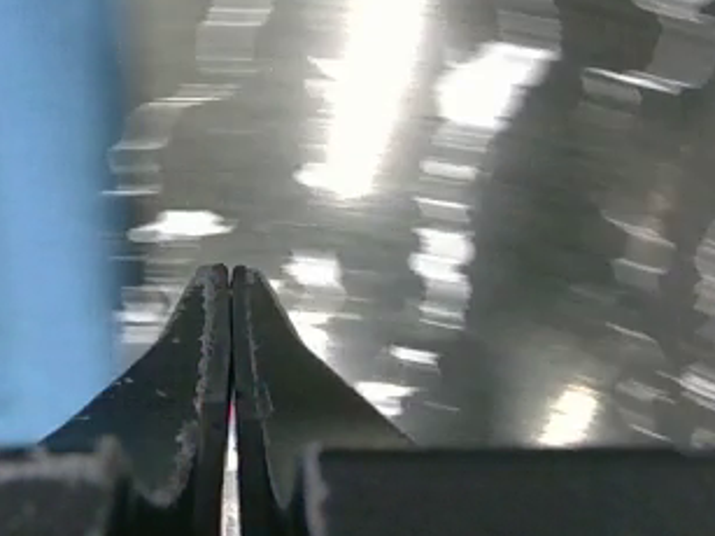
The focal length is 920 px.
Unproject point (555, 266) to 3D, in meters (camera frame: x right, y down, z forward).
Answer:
(0.057, -0.001, 0.279)

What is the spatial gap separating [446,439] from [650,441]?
0.26 m

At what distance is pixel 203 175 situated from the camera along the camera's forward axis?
0.886 feet

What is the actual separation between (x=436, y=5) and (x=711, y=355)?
14.1 centimetres

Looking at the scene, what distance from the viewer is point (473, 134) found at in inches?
10.01

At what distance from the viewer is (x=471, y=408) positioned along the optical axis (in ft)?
1.05

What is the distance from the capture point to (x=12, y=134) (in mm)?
253

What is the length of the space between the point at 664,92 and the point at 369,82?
0.08 meters

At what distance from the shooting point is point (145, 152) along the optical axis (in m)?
0.27

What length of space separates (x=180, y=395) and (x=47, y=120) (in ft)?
0.59

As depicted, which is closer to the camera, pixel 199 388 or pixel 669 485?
pixel 669 485

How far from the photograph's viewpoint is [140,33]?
242 mm

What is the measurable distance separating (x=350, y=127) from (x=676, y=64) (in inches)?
3.36

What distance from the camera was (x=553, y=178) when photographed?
261 mm

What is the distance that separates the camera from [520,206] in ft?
0.88

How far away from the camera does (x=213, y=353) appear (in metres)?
0.11

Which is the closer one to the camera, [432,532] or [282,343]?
[432,532]

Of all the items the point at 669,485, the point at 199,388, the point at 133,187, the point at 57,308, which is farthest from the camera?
the point at 57,308

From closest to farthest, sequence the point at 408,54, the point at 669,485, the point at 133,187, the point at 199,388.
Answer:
1. the point at 669,485
2. the point at 199,388
3. the point at 408,54
4. the point at 133,187

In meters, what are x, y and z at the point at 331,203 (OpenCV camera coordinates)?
(-0.008, -0.019, 0.272)

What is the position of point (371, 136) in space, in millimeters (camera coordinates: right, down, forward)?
(4, -37, 257)

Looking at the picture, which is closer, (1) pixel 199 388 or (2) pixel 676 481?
(2) pixel 676 481
